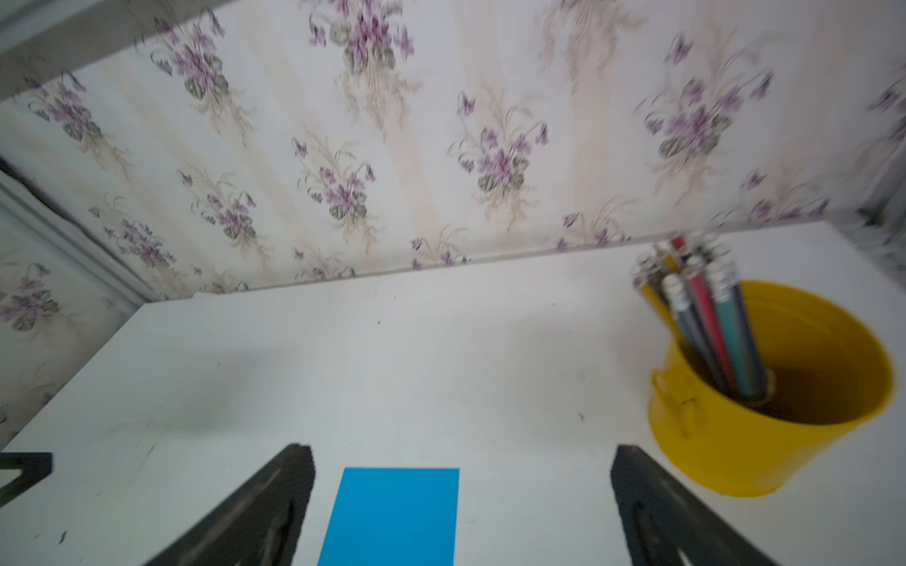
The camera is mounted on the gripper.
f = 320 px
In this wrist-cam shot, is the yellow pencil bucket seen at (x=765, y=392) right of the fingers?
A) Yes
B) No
A
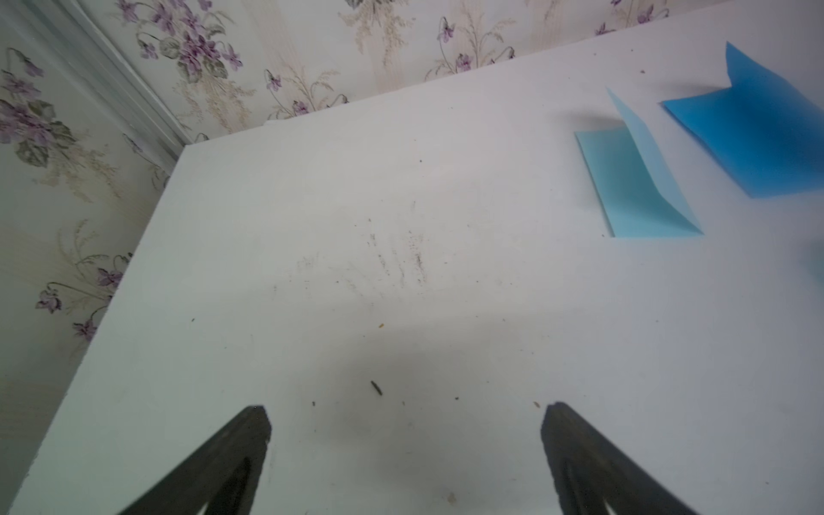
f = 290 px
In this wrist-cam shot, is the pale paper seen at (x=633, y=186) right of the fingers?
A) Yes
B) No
A
